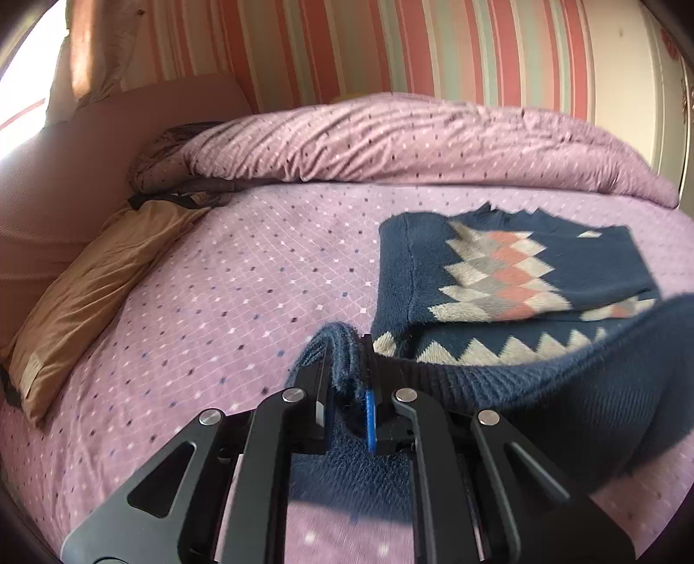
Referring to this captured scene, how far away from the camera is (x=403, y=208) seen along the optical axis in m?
0.486

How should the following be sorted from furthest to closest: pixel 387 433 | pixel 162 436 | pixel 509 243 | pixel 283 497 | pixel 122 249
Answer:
1. pixel 122 249
2. pixel 509 243
3. pixel 162 436
4. pixel 387 433
5. pixel 283 497

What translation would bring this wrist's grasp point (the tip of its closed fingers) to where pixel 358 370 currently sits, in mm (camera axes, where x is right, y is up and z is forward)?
(4, 2, -38)

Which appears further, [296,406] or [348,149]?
[348,149]

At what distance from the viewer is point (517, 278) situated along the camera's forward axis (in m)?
0.273

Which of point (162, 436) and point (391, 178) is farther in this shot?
point (391, 178)

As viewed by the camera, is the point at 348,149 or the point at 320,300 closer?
the point at 320,300

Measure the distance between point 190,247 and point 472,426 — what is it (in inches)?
23.89

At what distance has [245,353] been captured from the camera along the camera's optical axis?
0.279 meters

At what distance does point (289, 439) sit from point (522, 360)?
23.7cm

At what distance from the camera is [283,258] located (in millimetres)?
417

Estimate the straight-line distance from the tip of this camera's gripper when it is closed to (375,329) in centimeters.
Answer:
13.5

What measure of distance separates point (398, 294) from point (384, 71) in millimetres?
1427

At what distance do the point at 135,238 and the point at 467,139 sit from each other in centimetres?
81.0

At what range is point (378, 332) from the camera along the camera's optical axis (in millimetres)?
257

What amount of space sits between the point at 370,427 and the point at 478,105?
91.9cm

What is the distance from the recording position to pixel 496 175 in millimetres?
507

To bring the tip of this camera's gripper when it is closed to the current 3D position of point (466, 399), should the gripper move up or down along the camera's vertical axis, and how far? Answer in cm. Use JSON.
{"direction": "down", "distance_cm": 2.0}

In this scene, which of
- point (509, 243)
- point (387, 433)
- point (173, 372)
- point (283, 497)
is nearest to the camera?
point (283, 497)

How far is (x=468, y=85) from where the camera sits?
1073 millimetres

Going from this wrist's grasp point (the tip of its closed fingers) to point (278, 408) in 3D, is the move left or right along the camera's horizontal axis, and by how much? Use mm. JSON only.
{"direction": "left", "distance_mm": 20}

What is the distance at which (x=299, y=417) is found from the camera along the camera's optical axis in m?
0.074

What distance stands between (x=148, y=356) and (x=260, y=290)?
19.4cm

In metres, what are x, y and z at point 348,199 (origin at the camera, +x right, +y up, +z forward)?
(0.003, 0.161, 0.528)

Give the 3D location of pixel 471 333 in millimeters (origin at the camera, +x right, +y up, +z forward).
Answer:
(126, -56, 247)

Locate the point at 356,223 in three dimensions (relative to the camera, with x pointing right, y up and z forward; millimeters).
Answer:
(17, 96, 464)

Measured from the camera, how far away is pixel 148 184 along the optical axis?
67.9cm
